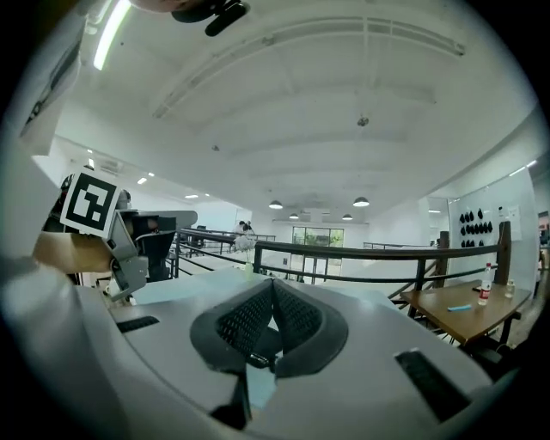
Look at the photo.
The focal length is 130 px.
Prompt: Can you tell how far point column 363, row 307 is from the camera?
Response: about 0.51 meters

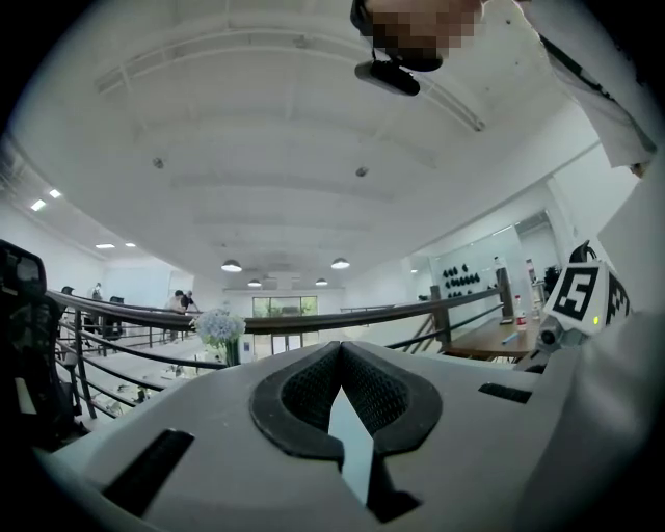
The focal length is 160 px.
Prompt: Can you tell how far point column 428, row 310 is from the camera?
Response: about 0.98 meters

